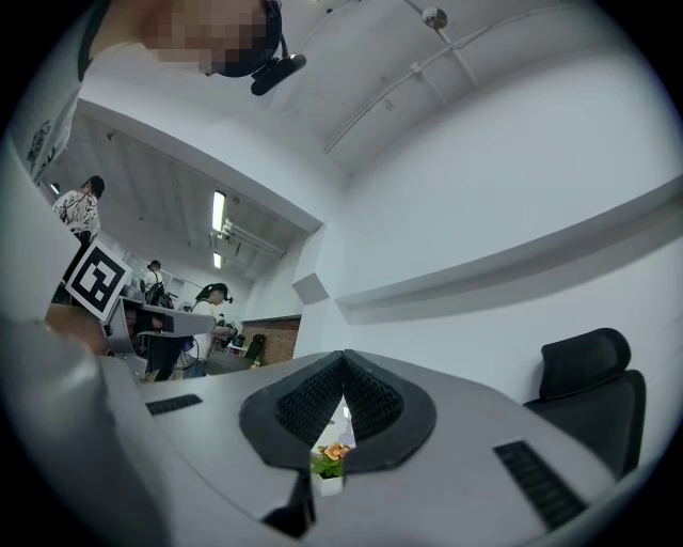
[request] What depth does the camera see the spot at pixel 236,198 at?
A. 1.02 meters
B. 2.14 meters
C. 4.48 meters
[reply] B.
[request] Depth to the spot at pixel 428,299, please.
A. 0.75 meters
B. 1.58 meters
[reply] A.
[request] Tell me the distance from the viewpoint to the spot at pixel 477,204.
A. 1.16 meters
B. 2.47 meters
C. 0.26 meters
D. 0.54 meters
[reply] D.
